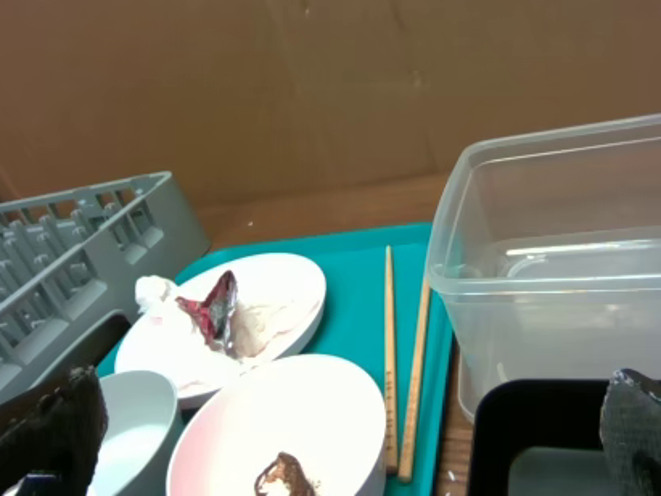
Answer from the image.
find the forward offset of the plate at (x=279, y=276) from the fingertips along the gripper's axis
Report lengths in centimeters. 34.8cm more.
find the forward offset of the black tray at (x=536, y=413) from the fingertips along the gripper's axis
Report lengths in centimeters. 12.6cm more.
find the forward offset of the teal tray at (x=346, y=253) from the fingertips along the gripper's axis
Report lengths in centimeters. 37.7cm more.
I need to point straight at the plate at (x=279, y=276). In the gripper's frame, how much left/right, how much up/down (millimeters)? It's 70mm left and 195mm down.
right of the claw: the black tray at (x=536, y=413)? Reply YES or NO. YES
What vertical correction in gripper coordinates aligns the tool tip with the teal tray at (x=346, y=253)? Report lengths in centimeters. The gripper should go 18.8cm down.
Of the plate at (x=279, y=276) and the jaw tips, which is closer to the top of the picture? The plate at (x=279, y=276) is closer to the top edge than the jaw tips.
